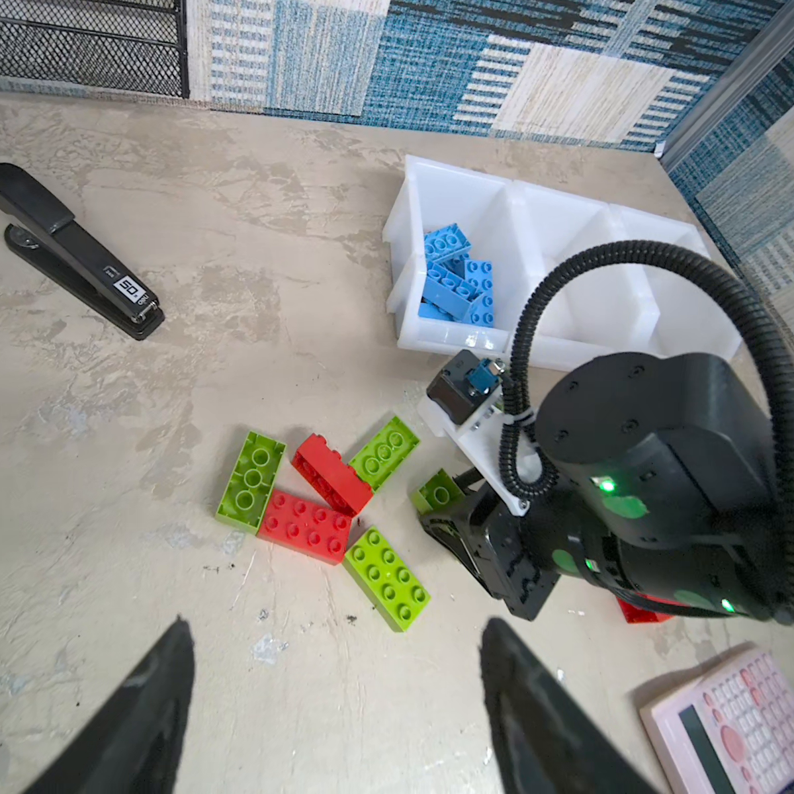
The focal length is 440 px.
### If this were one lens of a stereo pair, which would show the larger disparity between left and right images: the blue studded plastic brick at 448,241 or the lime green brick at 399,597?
the lime green brick

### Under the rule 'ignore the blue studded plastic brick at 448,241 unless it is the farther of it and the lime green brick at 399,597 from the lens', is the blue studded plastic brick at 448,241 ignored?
no

